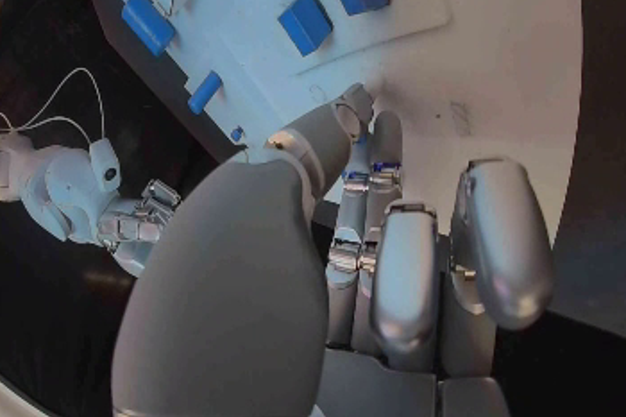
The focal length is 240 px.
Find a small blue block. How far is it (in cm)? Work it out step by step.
Pixel: (306, 22)
Edges: (293, 2), (321, 44)
Apparent span = √((321 − 293)² + (44 − 2)²) = 50 px
Actual span ≈ 2.1 cm
Depth = focal length × actual span ÷ apparent span = 240 × 2.1 ÷ 50 = 10.1 cm
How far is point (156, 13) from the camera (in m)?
0.207
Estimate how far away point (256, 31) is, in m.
0.164
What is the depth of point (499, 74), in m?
0.081
